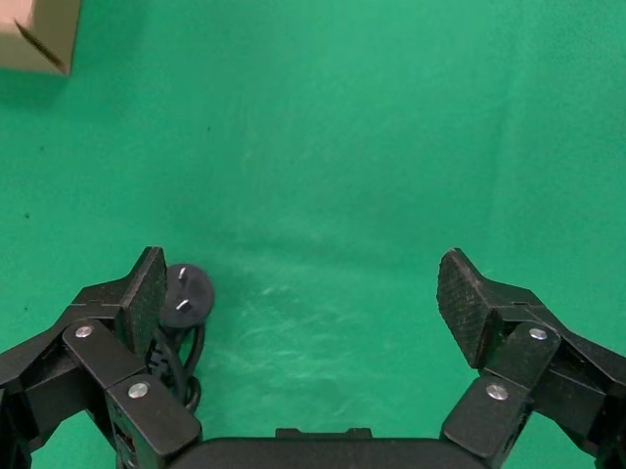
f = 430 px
Is point (364,389) nearer to the point the photo was taken from than the round plug at (184,299)?
No.
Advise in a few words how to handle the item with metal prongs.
Grip its body, avoiding the prongs.
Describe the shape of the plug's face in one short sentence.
The plug's face is round.
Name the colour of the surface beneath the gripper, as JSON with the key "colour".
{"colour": "green"}
